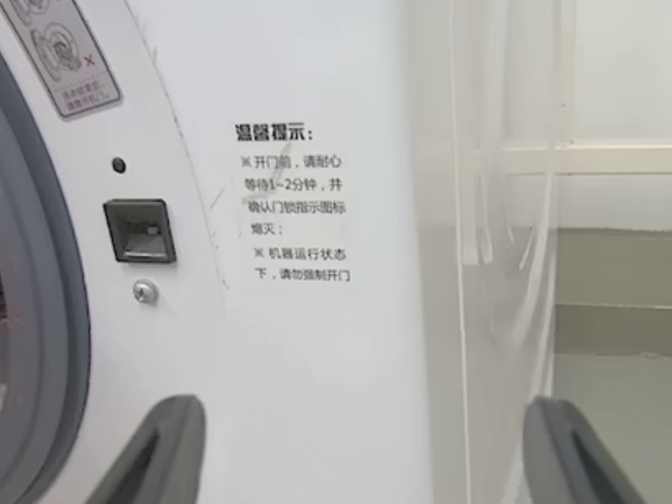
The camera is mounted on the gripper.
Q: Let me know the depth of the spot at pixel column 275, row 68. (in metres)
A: It's 0.208 m away.
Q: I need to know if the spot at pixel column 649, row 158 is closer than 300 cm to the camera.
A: yes
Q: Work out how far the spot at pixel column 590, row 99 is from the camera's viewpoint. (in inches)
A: It's 44.4 in away.
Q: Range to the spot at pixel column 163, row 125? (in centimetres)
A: Approximately 24.3 cm.
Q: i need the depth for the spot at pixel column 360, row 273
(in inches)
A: Approximately 8.7 in.
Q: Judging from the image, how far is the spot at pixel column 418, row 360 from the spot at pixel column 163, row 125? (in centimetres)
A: Roughly 10.1 cm in a straight line.
